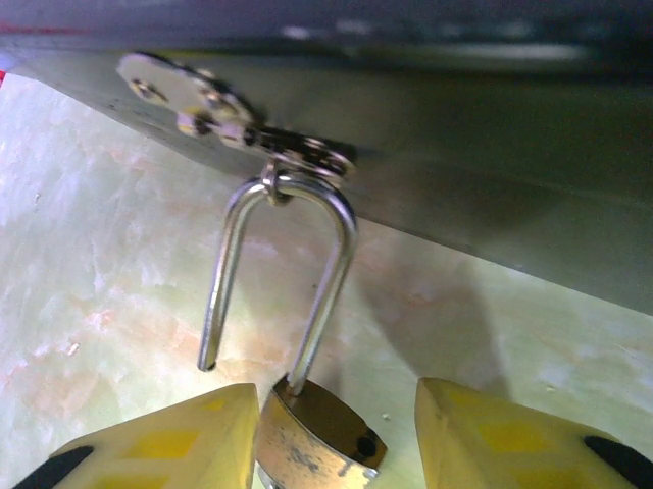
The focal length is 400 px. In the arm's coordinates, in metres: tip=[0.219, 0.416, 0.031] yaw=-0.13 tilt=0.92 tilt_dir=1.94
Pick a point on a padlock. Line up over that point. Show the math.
Padlock: pixel (316, 440)
Going straight down, the gripper lands at: (339, 400)
Offset right in the image ≈ -0.002 m
Offset up in the image ≈ -0.008 m
Image right, in the arm's axes = (cos(yaw), sin(yaw)) = (cos(-0.13), sin(-0.13)) = (0.992, -0.130)
Image up, in the arm's axes = (-sin(yaw), cos(yaw)) = (0.130, 0.992)
Move = offset right · image right + offset up · image up = -0.002 · (0.992, -0.130) + (-0.008) · (0.130, 0.992) = (-0.003, -0.008) m
New position = tip + move = (0.219, 0.416) + (-0.003, -0.008) = (0.216, 0.408) m
Length of the move = √((-0.003)² + (-0.008)²) = 0.009 m
Already lined up (within 0.02 m)? 0.009 < 0.02, so yes
